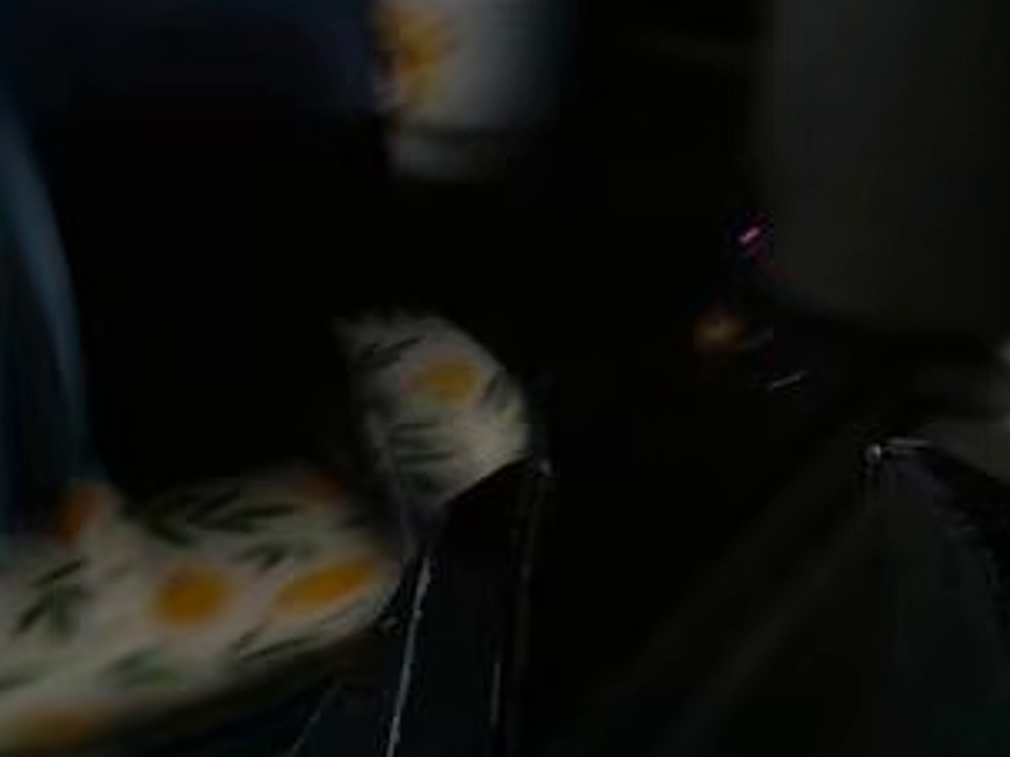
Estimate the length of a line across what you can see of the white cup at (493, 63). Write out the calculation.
True size ≈ 7.3 cm
Edges: (385, 63), (561, 63)
Size in the image = 561 - 385 = 176 px
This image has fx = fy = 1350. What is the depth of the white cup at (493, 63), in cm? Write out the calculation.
Distance from the camera = focal length × true size / size in the image = 1350 × 7.3 / 176 = 56.0 cm
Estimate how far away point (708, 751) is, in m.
0.30
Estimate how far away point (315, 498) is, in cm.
26.9
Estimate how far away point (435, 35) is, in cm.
54.3
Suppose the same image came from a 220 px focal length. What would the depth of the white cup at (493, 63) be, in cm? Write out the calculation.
Distance from the camera = focal length × true size / size in the image = 220 × 7.3 / 176 = 9.1 cm
